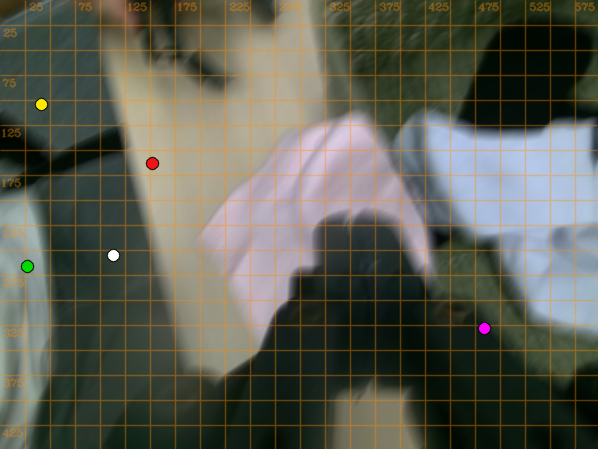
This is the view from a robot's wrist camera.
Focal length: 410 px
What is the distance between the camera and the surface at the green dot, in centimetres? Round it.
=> About 45 cm
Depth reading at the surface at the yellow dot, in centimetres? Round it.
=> About 124 cm
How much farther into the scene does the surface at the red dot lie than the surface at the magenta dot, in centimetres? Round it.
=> About 33 cm
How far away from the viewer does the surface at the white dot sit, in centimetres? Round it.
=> About 49 cm
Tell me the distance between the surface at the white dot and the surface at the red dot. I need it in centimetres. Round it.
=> About 15 cm
